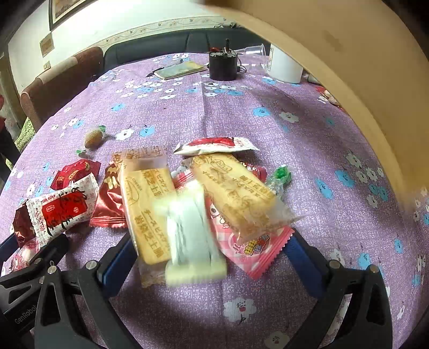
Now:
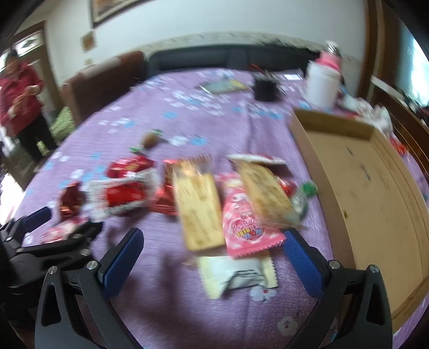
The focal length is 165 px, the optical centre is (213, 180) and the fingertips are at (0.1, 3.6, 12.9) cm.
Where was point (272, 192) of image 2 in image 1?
[243, 186]
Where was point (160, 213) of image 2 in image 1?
[103, 227]
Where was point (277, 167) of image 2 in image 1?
[242, 152]
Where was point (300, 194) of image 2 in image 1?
[275, 181]
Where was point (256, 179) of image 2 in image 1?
[216, 176]
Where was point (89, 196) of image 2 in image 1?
[31, 217]
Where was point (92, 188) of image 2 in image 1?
[32, 208]
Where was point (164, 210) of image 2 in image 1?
[105, 223]
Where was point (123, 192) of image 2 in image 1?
[61, 209]
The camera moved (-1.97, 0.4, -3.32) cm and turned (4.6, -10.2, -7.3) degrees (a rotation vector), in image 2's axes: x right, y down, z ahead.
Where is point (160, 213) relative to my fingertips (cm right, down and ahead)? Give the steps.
Same point in image 1: (103, 227)
Lens distortion: too large to triangulate
Estimated depth ≈ 15.7 cm
Right of the camera ≈ -5.3 cm
Down from the camera ≈ 3.3 cm
From the fingertips = (right, down, depth) − fingertips = (-5.3, 3.3, 15.7) − (0.1, 3.6, 12.9) = (-5.4, -0.3, 2.8) cm
Between the fingers? no
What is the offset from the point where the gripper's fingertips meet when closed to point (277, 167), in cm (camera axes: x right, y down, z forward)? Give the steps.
Same point in image 1: (242, 152)
Lens distortion: small
Corrected for the turn = (242, 152) rotated by (-4.6, 10.2, 7.3) degrees = (276, 170)
Parallax in y = 170 − 167 = 3 px, too small to triangulate
Estimated depth ≈ 18.6 cm
Right of the camera ≈ 7.7 cm
Down from the camera ≈ -1.6 cm
From the fingertips = (right, down, depth) − fingertips = (7.7, -1.6, 18.6) − (0.1, 3.6, 12.9) = (7.6, -5.2, 5.7) cm
Between the fingers? no
